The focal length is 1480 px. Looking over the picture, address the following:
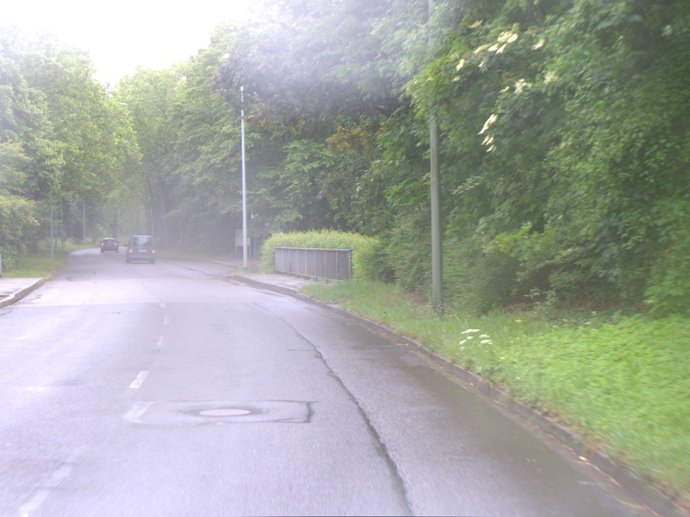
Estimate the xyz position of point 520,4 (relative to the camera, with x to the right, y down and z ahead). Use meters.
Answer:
(2.69, -3.87, 22.67)

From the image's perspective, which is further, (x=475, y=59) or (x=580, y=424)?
(x=475, y=59)

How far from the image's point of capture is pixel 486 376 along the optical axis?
566 inches

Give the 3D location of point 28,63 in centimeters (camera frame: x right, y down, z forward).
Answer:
(-1399, -860, 6542)

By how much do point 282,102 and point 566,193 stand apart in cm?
2078

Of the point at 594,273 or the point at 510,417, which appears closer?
the point at 510,417

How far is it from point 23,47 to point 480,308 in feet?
154

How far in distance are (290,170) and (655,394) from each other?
5136cm

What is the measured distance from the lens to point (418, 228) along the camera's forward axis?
29738mm

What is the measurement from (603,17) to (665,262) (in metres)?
3.01

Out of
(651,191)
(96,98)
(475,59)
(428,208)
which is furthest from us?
(96,98)

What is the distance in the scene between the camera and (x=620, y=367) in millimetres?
13649

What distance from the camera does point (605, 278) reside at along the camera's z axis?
19517 millimetres

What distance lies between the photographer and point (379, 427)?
1208 centimetres

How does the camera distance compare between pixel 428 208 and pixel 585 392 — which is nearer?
pixel 585 392

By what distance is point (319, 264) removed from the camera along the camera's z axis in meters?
47.4

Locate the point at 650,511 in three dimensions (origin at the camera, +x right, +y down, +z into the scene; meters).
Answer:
(1.77, 1.46, 8.55)

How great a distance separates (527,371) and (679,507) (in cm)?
601

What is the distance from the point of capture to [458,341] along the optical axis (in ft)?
58.6

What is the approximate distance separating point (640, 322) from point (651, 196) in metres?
1.43

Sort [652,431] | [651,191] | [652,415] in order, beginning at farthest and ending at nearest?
[651,191], [652,415], [652,431]

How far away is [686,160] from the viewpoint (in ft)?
54.6

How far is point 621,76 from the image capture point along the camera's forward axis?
54.8 ft
